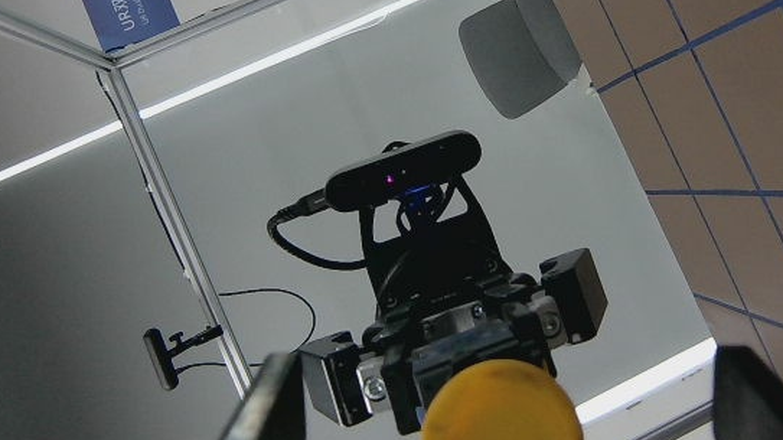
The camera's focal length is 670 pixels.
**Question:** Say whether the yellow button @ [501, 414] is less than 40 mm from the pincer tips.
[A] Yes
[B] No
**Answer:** [A]

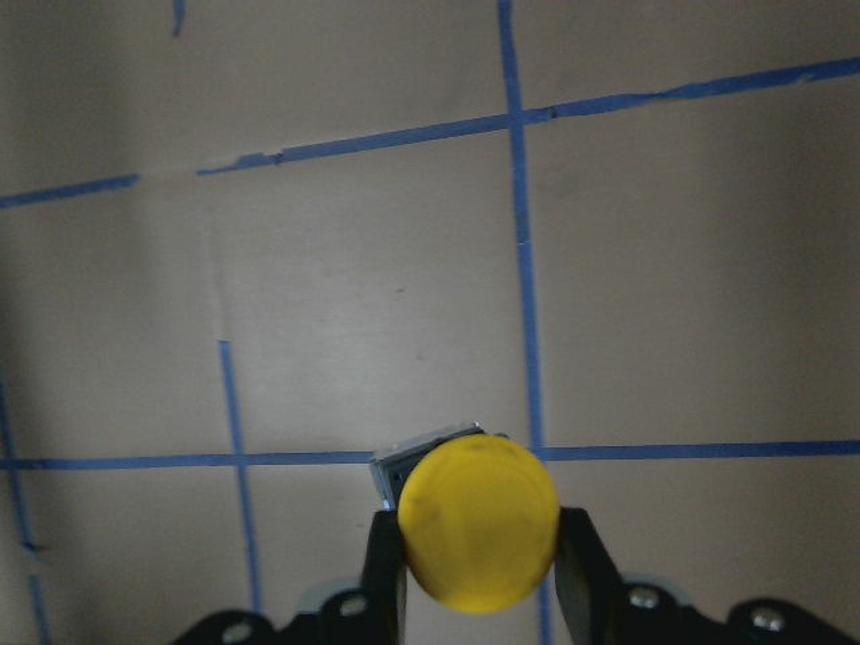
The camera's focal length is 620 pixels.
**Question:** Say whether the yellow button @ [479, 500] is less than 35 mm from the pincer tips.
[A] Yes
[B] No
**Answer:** [A]

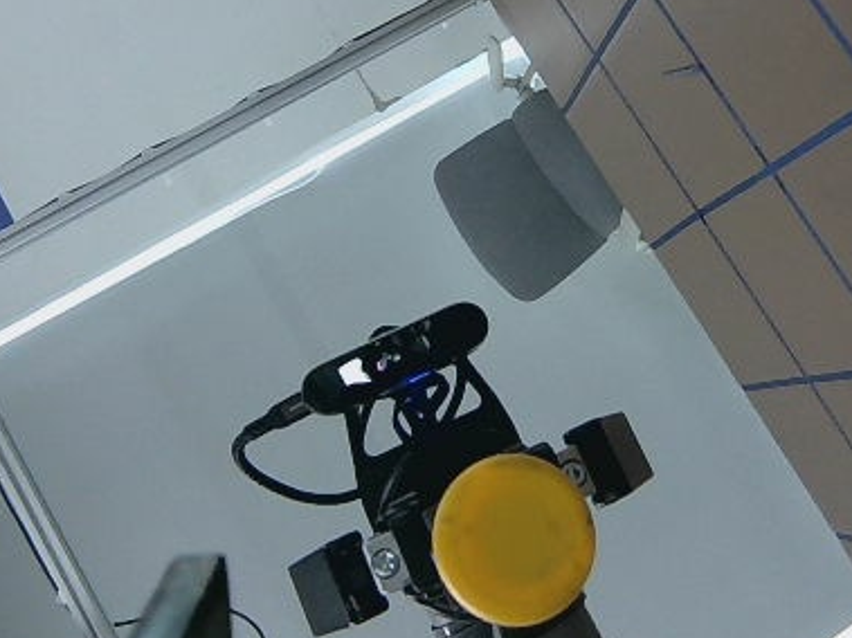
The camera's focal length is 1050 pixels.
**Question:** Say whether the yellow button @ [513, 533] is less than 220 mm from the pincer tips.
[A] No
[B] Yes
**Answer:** [B]

